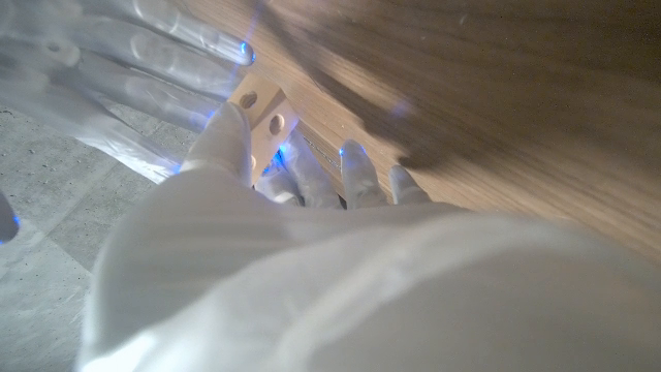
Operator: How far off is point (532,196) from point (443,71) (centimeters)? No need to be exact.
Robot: Estimated: 7 centimeters.
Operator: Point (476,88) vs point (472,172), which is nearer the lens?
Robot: Point (476,88) is in front.
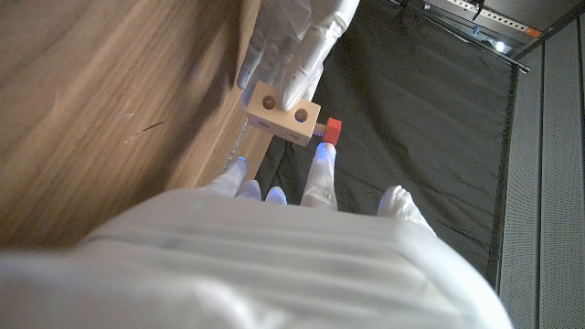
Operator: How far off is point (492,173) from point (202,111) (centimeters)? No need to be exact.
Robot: Estimated: 95 centimeters.
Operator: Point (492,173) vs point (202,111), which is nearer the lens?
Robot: Point (202,111) is in front.
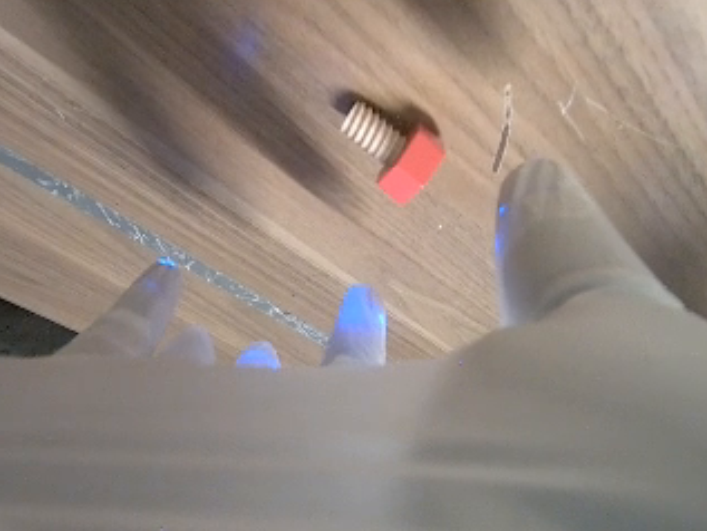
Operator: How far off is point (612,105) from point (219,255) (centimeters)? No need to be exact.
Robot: Estimated: 20 centimeters.
